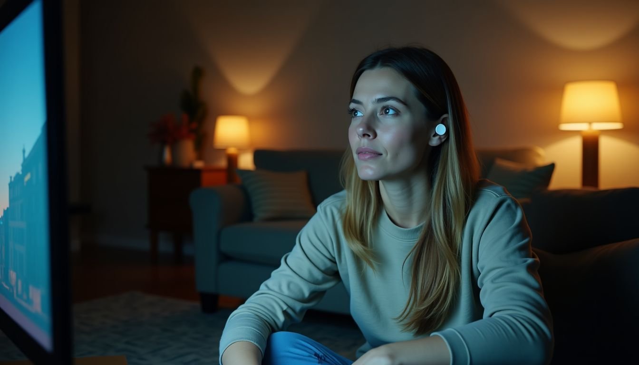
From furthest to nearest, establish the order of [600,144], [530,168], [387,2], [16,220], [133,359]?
[387,2] → [600,144] → [530,168] → [133,359] → [16,220]

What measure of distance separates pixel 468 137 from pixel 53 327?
3.23ft

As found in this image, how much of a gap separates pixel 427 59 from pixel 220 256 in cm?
230

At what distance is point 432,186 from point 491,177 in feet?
6.19

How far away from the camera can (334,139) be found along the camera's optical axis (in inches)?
183

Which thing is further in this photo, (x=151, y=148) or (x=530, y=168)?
(x=151, y=148)

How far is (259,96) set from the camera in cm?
507

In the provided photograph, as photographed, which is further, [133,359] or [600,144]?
[600,144]

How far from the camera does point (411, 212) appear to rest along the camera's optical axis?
1364 millimetres

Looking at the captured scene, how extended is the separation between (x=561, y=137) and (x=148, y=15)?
3710 millimetres

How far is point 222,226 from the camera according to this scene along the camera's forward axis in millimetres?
3334

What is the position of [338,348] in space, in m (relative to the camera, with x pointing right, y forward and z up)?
(0.08, 2.69, -0.71)

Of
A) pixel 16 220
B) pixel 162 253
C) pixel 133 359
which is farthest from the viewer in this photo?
pixel 162 253

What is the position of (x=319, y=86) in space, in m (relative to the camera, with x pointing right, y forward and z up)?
(0.00, 4.72, 0.73)

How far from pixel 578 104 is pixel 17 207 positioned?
3.23 m

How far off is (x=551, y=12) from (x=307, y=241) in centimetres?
304

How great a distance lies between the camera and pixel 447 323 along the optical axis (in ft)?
4.18

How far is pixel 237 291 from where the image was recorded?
323 centimetres

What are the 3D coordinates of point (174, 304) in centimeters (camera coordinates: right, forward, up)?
(-82, 353, -69)

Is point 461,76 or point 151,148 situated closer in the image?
point 461,76

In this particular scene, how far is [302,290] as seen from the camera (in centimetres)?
133

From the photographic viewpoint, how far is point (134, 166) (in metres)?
5.83

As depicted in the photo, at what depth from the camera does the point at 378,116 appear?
4.20 feet
